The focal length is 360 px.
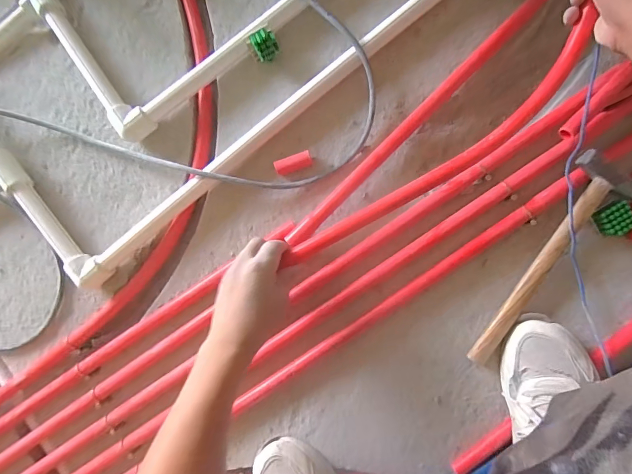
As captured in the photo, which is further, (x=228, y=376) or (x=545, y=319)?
(x=545, y=319)

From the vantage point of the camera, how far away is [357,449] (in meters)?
0.517

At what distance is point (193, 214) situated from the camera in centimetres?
55.2

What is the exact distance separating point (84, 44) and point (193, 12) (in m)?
0.169

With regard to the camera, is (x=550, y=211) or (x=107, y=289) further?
(x=107, y=289)

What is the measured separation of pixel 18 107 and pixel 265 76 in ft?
1.258

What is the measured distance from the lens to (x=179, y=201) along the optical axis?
1.743 feet

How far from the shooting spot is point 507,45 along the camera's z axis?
50.1 centimetres

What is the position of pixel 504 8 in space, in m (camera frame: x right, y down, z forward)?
(0.262, -0.316, 0.485)

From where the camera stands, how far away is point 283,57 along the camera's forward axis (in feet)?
1.712

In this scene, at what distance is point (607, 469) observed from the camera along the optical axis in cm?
11.7

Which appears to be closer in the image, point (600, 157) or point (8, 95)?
point (600, 157)

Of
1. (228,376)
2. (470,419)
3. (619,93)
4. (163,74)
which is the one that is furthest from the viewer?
(163,74)

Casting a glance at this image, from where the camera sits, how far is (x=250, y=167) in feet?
1.705

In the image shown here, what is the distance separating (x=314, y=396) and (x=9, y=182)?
1.758ft

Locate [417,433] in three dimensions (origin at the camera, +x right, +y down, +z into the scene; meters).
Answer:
(0.145, 0.279, 0.504)

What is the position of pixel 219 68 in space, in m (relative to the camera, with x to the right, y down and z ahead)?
(-0.140, -0.247, 0.540)

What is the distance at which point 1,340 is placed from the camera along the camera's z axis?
573 millimetres

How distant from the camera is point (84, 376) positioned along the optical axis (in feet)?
1.802

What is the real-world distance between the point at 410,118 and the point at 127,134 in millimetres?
392

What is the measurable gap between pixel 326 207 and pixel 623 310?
0.431 metres

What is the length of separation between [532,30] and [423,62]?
164mm

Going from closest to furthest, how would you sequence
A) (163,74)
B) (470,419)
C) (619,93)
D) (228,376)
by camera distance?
1. (228,376)
2. (619,93)
3. (470,419)
4. (163,74)
